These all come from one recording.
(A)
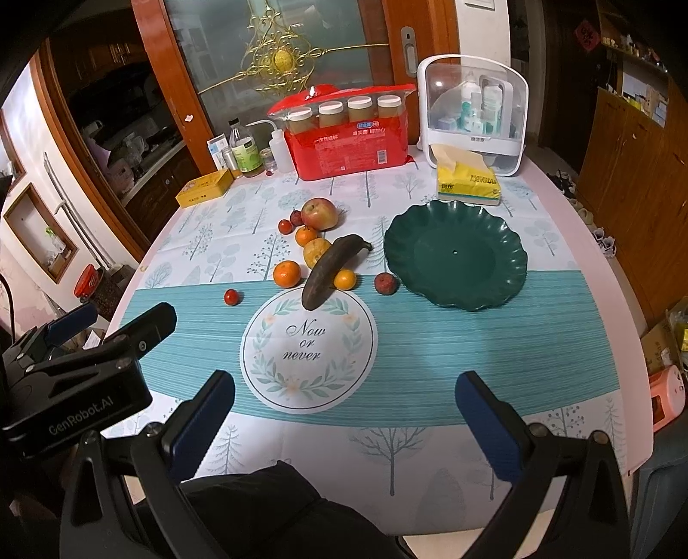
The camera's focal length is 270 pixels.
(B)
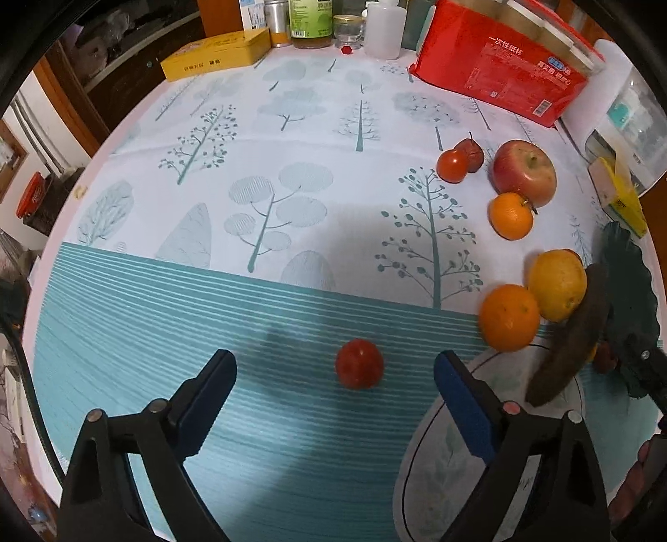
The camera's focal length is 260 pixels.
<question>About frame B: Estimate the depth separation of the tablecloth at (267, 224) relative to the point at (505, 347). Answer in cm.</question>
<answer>4.7 cm</answer>
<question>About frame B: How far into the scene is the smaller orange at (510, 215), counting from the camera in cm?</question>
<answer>16.0 cm</answer>
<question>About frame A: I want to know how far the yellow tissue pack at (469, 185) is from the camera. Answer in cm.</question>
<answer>45.0 cm</answer>
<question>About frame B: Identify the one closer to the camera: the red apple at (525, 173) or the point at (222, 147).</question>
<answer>The red apple at (525, 173)</answer>
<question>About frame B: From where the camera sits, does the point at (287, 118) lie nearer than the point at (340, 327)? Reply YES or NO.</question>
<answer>NO</answer>
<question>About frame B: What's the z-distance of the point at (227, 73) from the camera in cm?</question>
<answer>27.5 cm</answer>
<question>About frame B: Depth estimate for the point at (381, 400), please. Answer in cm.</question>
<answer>14.2 cm</answer>
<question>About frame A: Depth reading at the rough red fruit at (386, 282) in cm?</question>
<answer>37.2 cm</answer>
